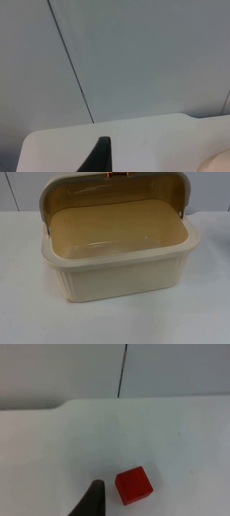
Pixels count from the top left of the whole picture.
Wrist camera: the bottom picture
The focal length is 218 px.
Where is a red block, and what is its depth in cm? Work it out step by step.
Pixel: (133, 484)
Opposite edges: (127, 471), (139, 499)
Apparent size = sqrt((139 - 127)**2 + (499 - 471)**2) = 30 px
True size ~ 5.5 cm
Distance = focal length * true size / apparent size = 218 * 5.5 / 30 = 40.0 cm
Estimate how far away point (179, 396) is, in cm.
56.4
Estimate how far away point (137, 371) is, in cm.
46.9
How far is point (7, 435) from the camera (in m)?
0.466
